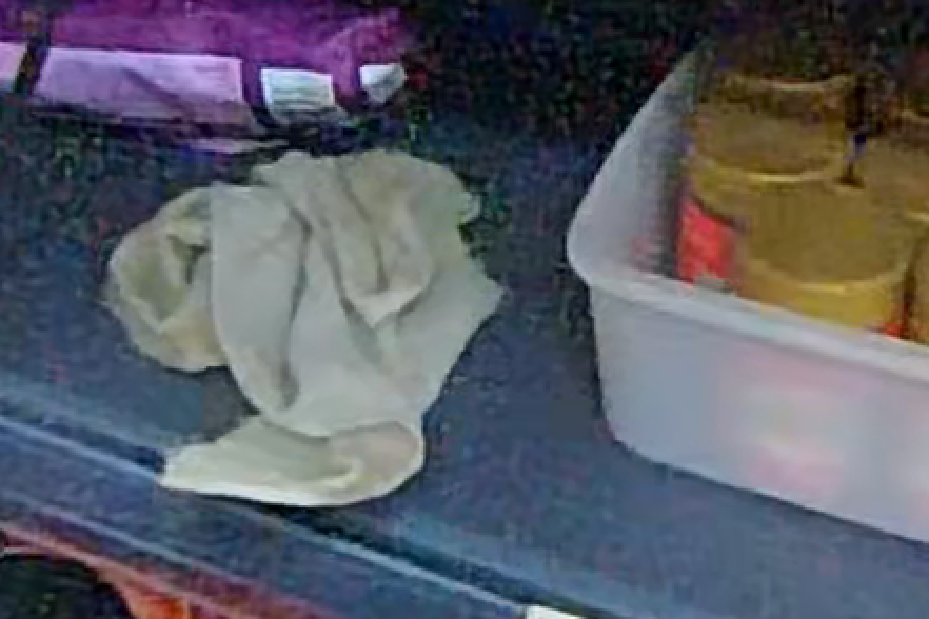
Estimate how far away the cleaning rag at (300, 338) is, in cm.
66.1
